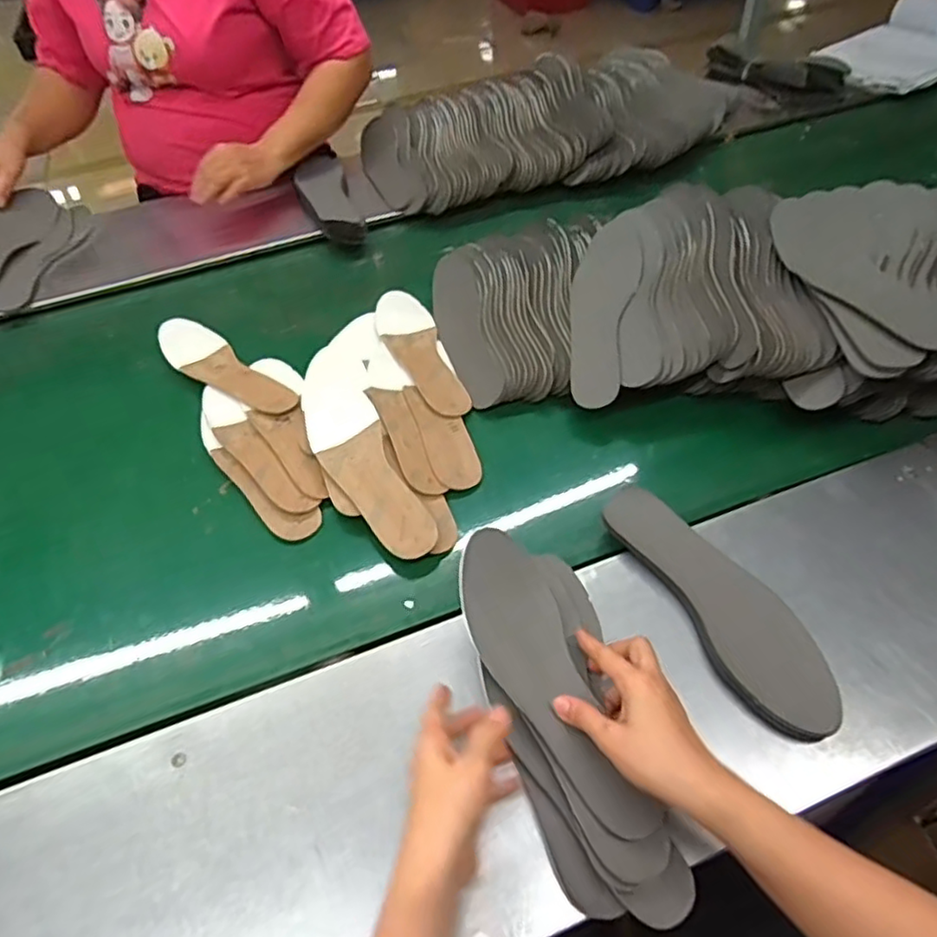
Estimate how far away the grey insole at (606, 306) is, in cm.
78.3
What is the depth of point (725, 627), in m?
0.560
